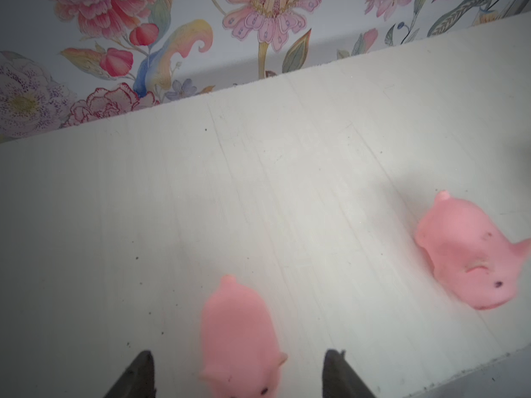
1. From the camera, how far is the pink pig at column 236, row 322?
111 millimetres
